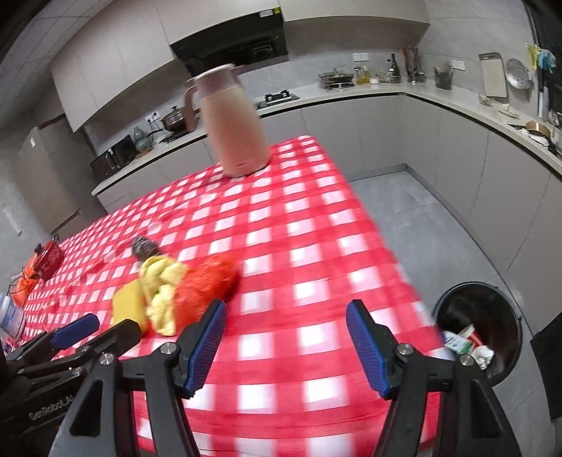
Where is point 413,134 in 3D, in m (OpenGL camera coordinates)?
(1.058, 0.782, -1.496)

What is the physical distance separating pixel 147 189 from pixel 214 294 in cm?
186.7

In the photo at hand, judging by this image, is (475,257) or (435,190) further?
(435,190)

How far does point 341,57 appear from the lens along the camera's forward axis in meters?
1.614

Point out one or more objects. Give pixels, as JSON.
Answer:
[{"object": "trash bin", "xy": [504, 303]}]

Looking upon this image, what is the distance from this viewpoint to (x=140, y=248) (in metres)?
0.337

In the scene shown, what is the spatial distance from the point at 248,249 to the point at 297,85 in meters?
2.024

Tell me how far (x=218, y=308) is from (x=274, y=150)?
0.538m

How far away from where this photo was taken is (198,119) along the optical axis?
183.4cm

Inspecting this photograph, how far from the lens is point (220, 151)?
476 millimetres

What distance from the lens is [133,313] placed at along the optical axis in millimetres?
248

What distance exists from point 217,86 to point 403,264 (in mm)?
1290

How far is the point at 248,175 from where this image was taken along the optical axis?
0.503m

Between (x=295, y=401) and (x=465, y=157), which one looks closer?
(x=295, y=401)

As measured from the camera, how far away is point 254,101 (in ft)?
5.809

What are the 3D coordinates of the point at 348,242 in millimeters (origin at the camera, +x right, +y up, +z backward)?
(85, -17, -278)

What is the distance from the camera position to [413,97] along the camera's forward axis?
1291 millimetres

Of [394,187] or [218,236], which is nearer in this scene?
[218,236]
